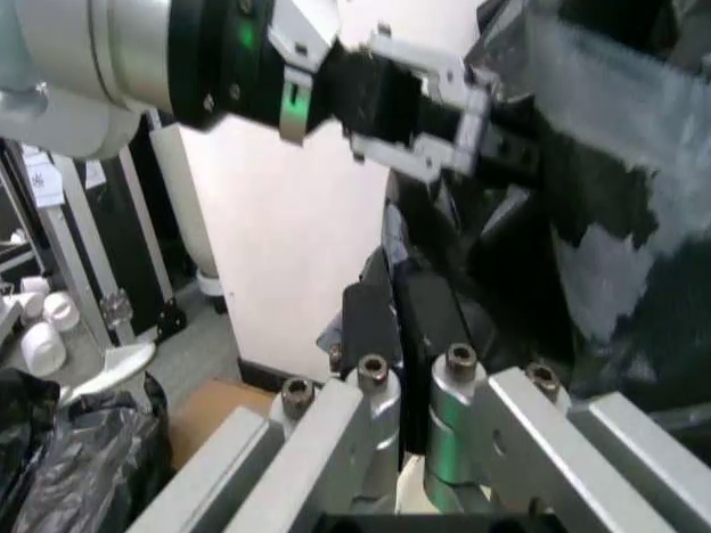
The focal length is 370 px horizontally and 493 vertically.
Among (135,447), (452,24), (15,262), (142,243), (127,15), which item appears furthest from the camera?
(15,262)

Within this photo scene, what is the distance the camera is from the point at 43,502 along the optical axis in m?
0.58

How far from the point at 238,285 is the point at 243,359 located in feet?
0.54

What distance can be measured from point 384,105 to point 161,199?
1.44 meters

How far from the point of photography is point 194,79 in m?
0.16

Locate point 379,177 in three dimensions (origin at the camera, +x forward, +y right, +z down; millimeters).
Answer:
(535, 35, -97)

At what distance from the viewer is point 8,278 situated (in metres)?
1.78

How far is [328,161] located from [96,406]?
62.1 cm

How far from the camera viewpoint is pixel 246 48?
15.8 cm

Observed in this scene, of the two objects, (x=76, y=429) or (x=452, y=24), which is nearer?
(x=452, y=24)

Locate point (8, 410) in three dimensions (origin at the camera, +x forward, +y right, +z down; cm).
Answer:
(78.8, -75.9, 23.6)

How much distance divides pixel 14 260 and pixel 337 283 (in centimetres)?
207.3

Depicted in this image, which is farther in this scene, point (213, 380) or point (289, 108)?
point (213, 380)

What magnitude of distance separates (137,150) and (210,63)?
1374 mm

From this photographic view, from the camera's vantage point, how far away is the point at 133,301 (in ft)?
3.68

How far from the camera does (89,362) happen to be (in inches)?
47.12

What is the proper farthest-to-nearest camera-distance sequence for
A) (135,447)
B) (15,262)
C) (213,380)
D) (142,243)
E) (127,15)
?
1. (15,262)
2. (142,243)
3. (213,380)
4. (135,447)
5. (127,15)

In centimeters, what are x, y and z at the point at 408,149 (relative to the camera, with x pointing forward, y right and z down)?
(17.0, 2.4, -4.0)

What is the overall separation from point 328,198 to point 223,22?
17.64 inches

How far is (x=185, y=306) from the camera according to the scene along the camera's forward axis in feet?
4.47

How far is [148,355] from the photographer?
1108 mm

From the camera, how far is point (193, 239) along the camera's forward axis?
1.19 metres
